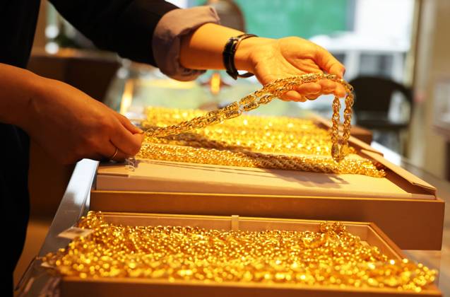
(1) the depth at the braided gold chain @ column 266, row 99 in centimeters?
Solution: about 118.1 cm
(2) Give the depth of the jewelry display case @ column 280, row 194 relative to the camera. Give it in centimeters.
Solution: about 103.5 cm
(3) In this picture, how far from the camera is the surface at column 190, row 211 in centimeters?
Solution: about 102.1 cm
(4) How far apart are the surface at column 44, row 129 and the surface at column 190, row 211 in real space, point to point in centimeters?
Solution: about 18.6 cm
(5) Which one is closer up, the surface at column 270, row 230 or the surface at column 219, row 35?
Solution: the surface at column 270, row 230
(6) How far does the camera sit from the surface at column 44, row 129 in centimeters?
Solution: about 102.6 cm
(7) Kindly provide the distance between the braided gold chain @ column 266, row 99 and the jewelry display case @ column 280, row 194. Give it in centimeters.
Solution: about 18.6 cm
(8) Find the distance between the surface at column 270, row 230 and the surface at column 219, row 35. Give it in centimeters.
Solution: about 42.7 cm
